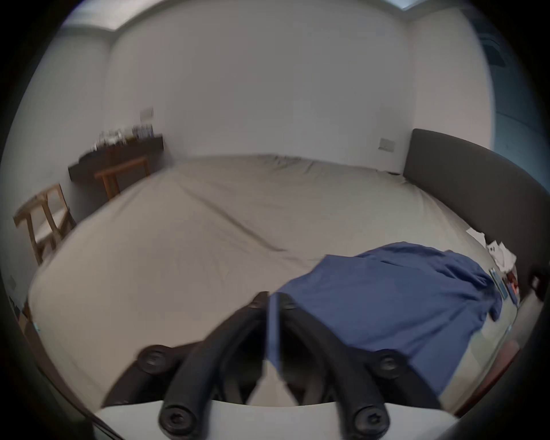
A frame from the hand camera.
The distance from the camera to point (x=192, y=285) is 24.5 centimetres.
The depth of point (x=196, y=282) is 25.1 centimetres.
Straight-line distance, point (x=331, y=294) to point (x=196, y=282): 22.2 centimetres.
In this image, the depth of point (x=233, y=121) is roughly 108.4 centimetres.
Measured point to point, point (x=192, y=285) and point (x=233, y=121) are 123.3 centimetres apart.
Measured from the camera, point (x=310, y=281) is 25.2 centimetres away.
